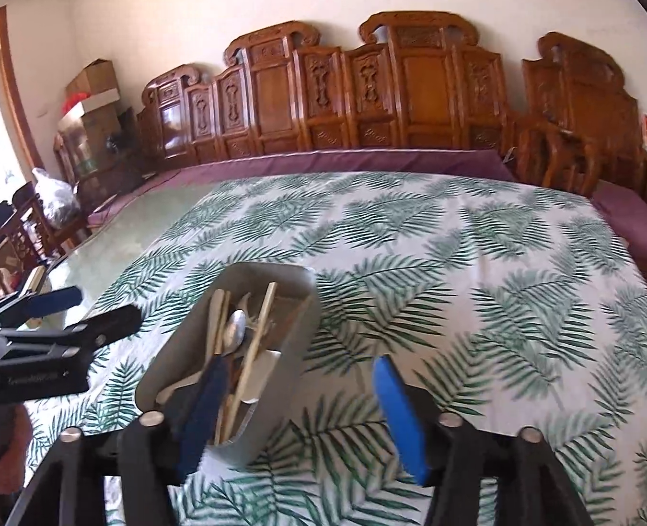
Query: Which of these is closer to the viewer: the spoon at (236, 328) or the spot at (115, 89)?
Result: the spoon at (236, 328)
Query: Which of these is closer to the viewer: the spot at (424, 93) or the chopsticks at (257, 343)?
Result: the chopsticks at (257, 343)
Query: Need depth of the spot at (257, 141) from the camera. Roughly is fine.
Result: 138 cm
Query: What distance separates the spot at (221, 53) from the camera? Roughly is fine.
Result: 123 cm
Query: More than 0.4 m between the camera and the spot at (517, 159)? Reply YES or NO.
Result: YES
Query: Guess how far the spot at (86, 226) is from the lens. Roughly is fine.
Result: 133 cm
